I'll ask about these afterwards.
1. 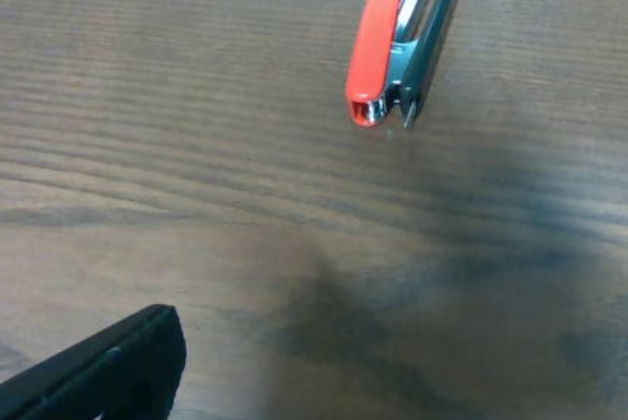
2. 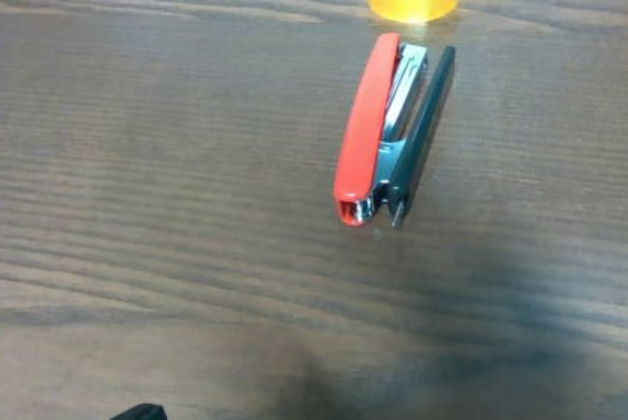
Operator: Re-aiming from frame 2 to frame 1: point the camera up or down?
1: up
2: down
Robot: 2
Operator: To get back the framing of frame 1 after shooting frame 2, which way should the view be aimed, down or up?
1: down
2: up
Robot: 1
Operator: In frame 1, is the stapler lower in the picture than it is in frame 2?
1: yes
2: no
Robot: 2
